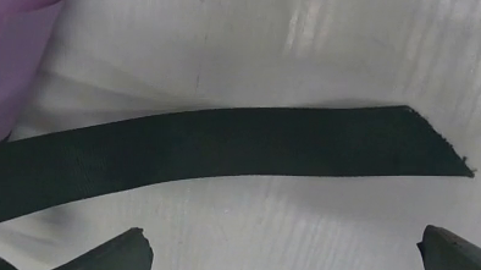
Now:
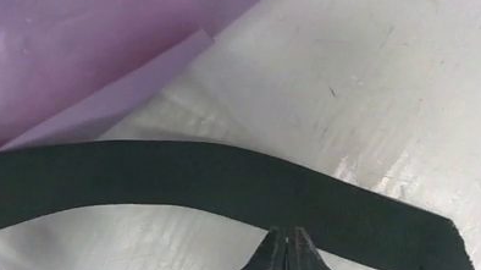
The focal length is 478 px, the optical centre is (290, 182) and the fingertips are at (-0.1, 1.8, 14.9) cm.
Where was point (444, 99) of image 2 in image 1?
out of view
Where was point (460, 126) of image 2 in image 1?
out of view
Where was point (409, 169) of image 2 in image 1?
[301, 52]
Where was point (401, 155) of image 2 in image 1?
[287, 42]
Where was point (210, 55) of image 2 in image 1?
[78, 4]
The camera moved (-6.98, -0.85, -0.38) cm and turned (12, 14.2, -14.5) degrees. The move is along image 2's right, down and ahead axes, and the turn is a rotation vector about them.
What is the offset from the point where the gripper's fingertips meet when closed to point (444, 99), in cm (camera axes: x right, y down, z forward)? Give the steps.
Same point in image 1: out of view, so can't triangulate
Depth by eye ≈ 16.0 cm
Right of the camera = (x - centre x) * depth / focal length = (444 - 290) * 16.0 / 478 = 5.2 cm
Down from the camera = (y - centre y) * depth / focal length = (99 - 182) * 16.0 / 478 = -2.8 cm
From the fingertips = (right, down, depth) - fingertips = (5.2, -2.8, 16.0) - (-0.1, 1.8, 14.9) = (5.3, -4.6, 1.1) cm
Would the fingertips close on that exact spot? no
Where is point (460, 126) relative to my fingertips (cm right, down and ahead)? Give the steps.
Same point in image 1: out of view, so can't triangulate
Depth by eye ≈ 16.1 cm
Right of the camera = (x - centre x) * depth / focal length = (460 - 290) * 16.1 / 478 = 5.7 cm
Down from the camera = (y - centre y) * depth / focal length = (126 - 182) * 16.1 / 478 = -1.9 cm
From the fingertips = (right, down, depth) - fingertips = (5.7, -1.9, 16.1) - (-0.1, 1.8, 14.9) = (5.8, -3.7, 1.2) cm
Would the fingertips close on that exact spot? no
